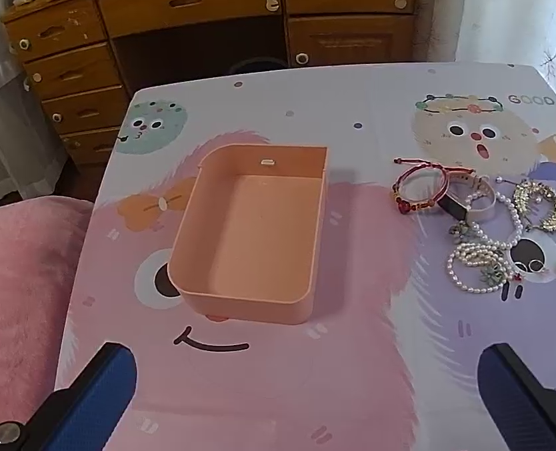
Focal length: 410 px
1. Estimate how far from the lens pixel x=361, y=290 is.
About 14.6 inches
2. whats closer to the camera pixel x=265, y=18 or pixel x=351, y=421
Pixel x=351, y=421
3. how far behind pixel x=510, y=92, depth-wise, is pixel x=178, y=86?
About 3.3 inches
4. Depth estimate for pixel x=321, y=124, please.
About 20.3 inches
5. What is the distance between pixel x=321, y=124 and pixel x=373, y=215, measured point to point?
About 6.3 inches
